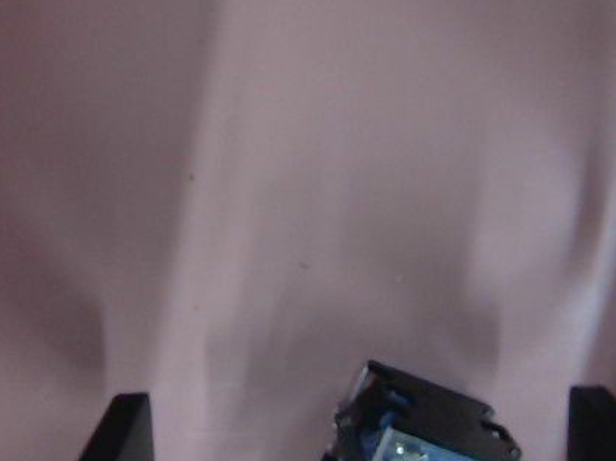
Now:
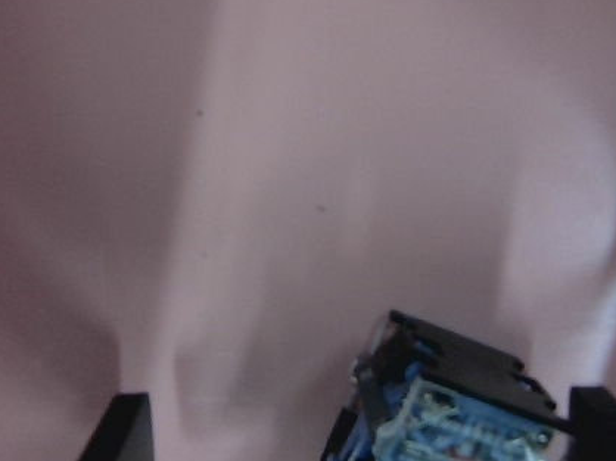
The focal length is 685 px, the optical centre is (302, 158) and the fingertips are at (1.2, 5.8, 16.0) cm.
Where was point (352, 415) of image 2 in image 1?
[332, 460]
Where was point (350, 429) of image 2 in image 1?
out of view
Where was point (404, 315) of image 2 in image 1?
[381, 365]
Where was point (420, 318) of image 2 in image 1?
[396, 367]
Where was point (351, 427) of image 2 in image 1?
out of view
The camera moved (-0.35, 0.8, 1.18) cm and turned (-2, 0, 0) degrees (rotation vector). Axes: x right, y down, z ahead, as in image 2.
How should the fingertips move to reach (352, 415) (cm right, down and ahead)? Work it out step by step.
Match in image 1: (332, 460)
Lens distortion: small
Corrected for the turn = (332, 460) rotated by (2, 0, 0) degrees = (332, 432)
Disparity in x = 332 - 352 = -20 px
Pixels from centre = 332 - 302 = 30 px
Depth = (focal length × move right - pixels from centre × move ahead) / disparity = (685 × (-0.35) - 30 × 1.18) / (-20) = (-239.75 - 35.4) / (-20) = -275.15 / (-20) = 13.8 cm
Right of the camera = (x - centre x) × depth / focal length = (352 - 302) × 13.8 / 685 = 1.0 cm
Down from the camera = (y - centre y) × depth / focal length = (415 - 158) × 13.8 / 685 = 5.2 cm
Offset = (right, down, depth) - fingertips = (1.0, 5.2, 13.8) - (1.2, 5.8, 16.0) = (-0.2, -0.6, -2.2) cm
Between the fingers? yes
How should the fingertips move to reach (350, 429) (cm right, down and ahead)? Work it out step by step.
Match in image 1: out of view, so can't triangulate
Estimated depth ≈ 14.1 cm
Right of the camera = (x - centre x) × depth / focal length = (350 - 302) × 14.1 / 685 = 1.0 cm
Down from the camera = (y - centre y) × depth / focal length = (429 - 158) × 14.1 / 685 = 5.6 cm
Offset = (right, down, depth) - fingertips = (1.0, 5.6, 14.1) - (1.2, 5.8, 16.0) = (-0.2, -0.2, -1.9) cm
Between the fingers? yes
